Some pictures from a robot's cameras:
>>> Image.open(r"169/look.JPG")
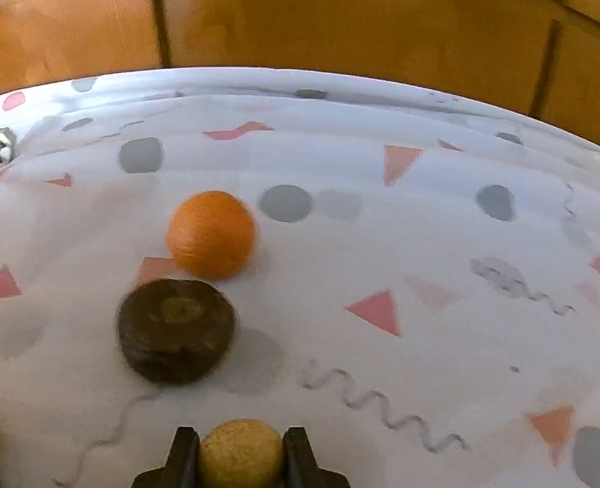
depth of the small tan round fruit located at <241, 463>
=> 3.6 in.
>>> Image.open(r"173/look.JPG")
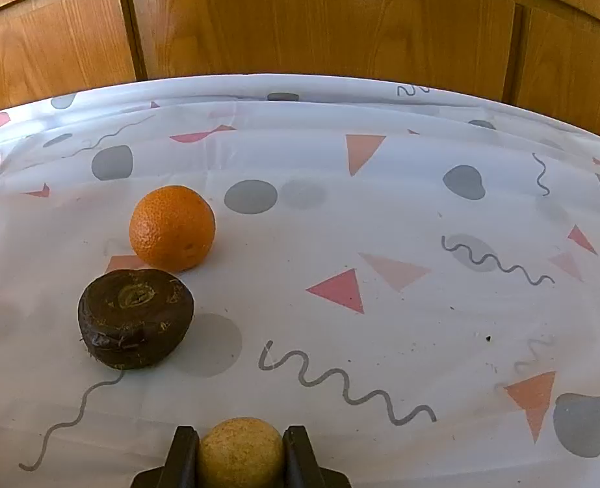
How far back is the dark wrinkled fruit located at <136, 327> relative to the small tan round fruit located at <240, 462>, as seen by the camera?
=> 1.3 in.
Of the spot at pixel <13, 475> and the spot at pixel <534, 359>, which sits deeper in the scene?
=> The spot at pixel <534, 359>.
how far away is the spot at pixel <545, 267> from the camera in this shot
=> 7.7 in.
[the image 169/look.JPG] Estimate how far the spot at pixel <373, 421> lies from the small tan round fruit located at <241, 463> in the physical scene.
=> 2.2 in.
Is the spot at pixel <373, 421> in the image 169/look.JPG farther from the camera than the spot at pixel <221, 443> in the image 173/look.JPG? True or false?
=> True.
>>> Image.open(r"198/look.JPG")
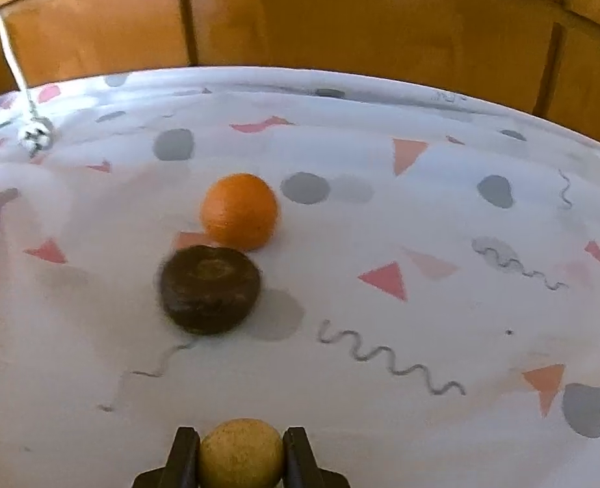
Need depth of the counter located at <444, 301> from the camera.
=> 7.4 in.
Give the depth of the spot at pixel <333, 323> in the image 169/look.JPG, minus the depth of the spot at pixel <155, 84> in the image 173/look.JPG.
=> -7.5 in.
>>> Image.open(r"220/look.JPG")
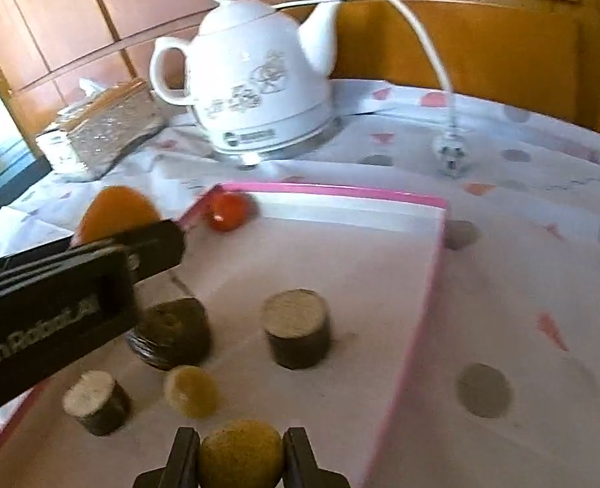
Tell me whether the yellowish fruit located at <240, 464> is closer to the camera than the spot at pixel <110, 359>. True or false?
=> True.
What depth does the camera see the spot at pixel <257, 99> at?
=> 14.6 in.
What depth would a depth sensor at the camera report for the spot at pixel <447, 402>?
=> 6.8 in.
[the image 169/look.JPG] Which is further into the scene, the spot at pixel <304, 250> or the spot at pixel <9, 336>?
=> The spot at pixel <304, 250>.
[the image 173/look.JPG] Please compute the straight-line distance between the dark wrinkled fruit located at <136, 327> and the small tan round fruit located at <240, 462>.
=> 2.4 in.
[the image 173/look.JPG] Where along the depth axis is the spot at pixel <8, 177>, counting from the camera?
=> 9.6 in.
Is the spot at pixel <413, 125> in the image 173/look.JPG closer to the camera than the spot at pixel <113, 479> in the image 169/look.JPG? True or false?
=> False.
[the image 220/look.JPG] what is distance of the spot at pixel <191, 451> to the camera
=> 3.6 in.
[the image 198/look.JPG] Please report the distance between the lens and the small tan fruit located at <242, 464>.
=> 3.6 in.
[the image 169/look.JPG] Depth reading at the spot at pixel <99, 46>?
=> 13.5 in.
